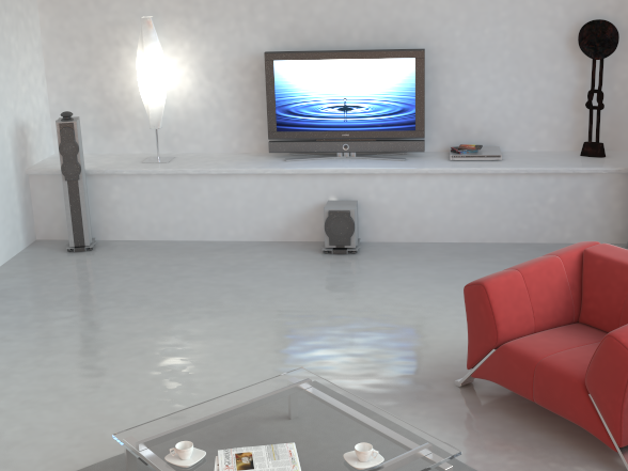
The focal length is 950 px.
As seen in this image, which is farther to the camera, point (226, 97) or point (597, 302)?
point (226, 97)

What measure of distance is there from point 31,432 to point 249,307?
2018 millimetres

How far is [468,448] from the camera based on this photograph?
472 centimetres

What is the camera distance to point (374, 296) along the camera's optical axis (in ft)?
22.3

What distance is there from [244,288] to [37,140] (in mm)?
2701

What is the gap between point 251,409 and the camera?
457 centimetres

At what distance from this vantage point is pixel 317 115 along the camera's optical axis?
8146 millimetres

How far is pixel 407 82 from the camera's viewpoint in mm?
7961

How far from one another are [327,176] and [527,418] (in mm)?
3421

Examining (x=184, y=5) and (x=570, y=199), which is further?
(x=184, y=5)

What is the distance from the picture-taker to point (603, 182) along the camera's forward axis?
7645mm

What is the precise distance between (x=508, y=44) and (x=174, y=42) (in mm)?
2903

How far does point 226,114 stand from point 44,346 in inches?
123

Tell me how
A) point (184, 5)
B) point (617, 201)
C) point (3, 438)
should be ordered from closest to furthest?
1. point (3, 438)
2. point (617, 201)
3. point (184, 5)

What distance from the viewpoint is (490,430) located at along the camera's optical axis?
4.88 metres

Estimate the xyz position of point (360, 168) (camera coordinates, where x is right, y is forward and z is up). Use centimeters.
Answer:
(38, 783, 56)

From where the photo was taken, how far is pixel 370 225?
26.3 ft

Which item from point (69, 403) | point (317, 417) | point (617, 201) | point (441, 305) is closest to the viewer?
point (317, 417)

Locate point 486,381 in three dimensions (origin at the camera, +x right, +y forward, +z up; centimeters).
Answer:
(99, 542, -84)

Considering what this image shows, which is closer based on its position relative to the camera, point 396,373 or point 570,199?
point 396,373

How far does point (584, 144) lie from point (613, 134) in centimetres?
34

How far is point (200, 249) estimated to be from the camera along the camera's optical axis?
26.2ft

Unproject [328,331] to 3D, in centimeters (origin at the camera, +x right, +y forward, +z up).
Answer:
(9, 621, -63)
